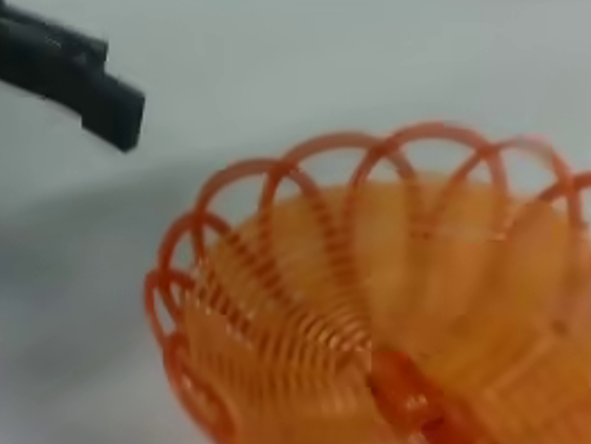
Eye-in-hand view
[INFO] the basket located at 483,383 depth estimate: 14.0in.
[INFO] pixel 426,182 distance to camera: 15.5in.
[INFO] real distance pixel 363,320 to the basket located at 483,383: 1.6in.
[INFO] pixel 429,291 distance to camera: 15.2in.
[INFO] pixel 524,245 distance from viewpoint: 14.7in.
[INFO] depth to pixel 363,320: 15.0in.
